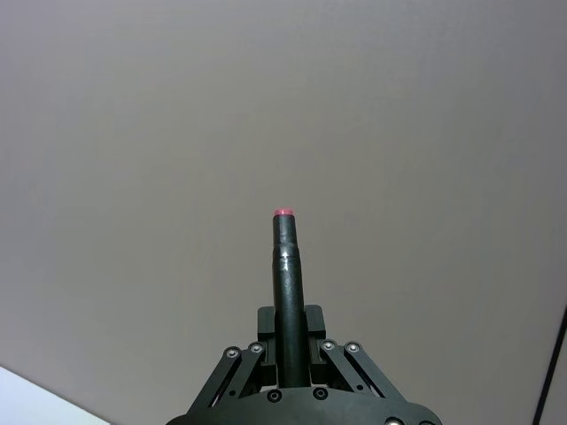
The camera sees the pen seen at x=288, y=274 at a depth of 16.0 cm.
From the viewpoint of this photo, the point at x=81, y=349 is 39.0 cm away.
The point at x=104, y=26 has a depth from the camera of 36.2 cm.
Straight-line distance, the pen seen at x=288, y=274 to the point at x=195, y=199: 20.1 cm.
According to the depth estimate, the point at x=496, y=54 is 24.7 cm from the camera.
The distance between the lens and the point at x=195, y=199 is 33.7 cm.
